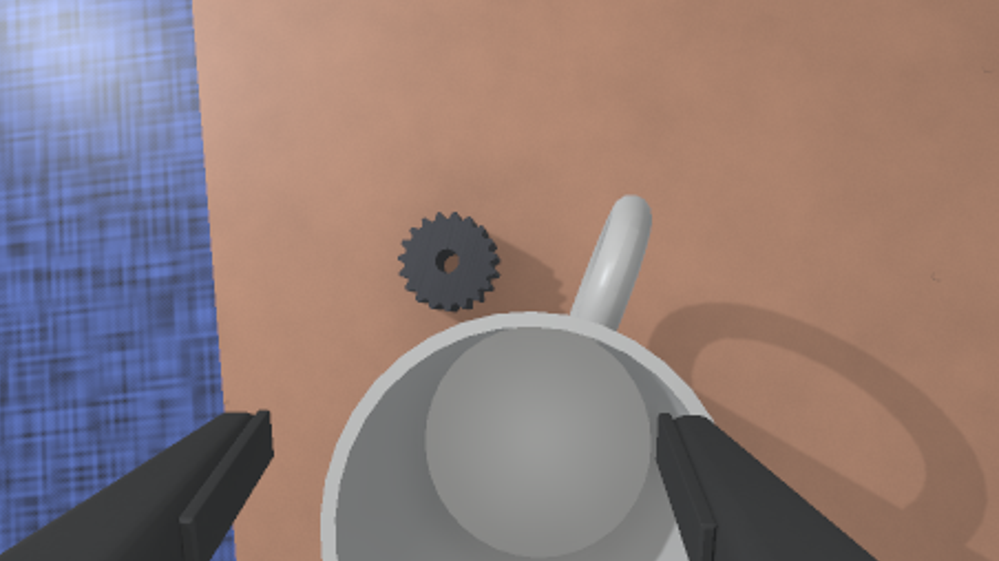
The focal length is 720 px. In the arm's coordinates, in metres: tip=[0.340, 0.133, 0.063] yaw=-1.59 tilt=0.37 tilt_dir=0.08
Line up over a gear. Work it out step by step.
Gear: pixel (432, 257)
Spot straight below the gripper: (504, 381)
Offset right in the image ≈ -0.023 m
Offset up in the image ≈ 0.042 m
Image right, in the arm's axes = (cos(yaw), sin(yaw)) = (cos(-1.59), sin(-1.59)) = (-0.019, -1.000)
Image up, in the arm's axes = (-sin(yaw), cos(yaw)) = (1.000, -0.019)
Move = offset right × image right + offset up × image up = -0.023 × (-0.019, -1.000) + 0.042 × (1.000, -0.019) = (0.042, 0.022) m
Target = tip + move = (0.340, 0.133) + (0.042, 0.022) = (0.382, 0.155) m
Distance to move = √(0.042² + 0.022²) = 0.047 m
Lined up to begin with (within 0.02 m)? 0.047 ≥ 0.02, so no
